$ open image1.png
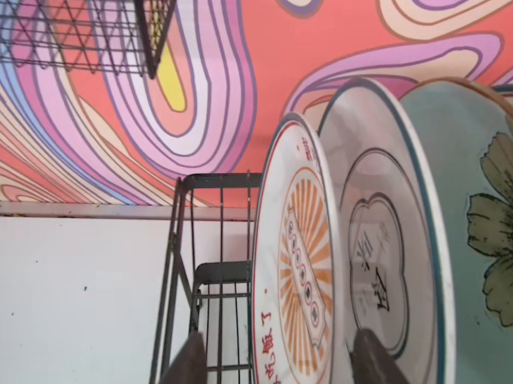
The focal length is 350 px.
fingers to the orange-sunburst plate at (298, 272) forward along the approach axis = 90 millimetres
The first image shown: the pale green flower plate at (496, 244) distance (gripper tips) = 125 millimetres
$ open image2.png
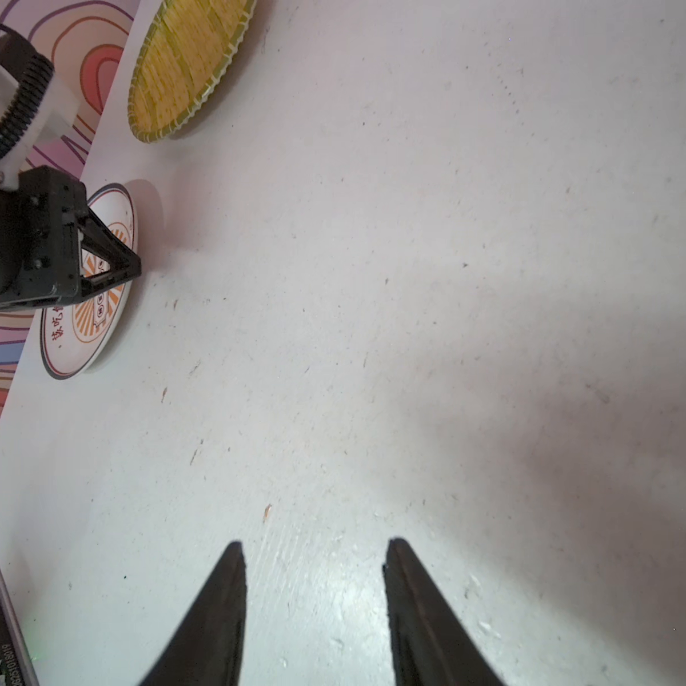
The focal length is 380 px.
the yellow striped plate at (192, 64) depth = 341 millimetres
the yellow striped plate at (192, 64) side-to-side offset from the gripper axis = left: 115 millimetres
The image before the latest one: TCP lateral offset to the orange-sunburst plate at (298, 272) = right: 6 millimetres
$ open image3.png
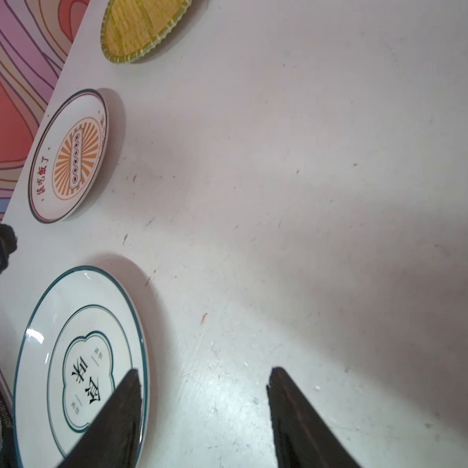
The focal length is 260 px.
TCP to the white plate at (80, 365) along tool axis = 121 millimetres
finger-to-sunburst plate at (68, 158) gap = 368 millimetres
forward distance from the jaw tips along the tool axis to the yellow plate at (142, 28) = 340 millimetres
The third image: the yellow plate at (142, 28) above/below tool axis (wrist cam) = up: 157 millimetres
